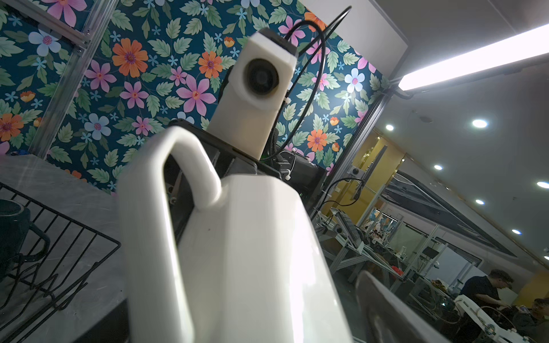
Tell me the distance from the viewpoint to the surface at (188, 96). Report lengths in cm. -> I'd say 73.2 cm.
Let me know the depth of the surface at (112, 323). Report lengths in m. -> The camera is 0.063 m from the surface at (112, 323).
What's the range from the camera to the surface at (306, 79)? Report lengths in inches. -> Estimated at 30.2 in.
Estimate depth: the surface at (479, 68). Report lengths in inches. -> The depth is 19.1 in.
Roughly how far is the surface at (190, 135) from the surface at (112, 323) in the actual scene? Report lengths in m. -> approx 0.067 m
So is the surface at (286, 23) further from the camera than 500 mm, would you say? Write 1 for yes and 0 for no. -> 1
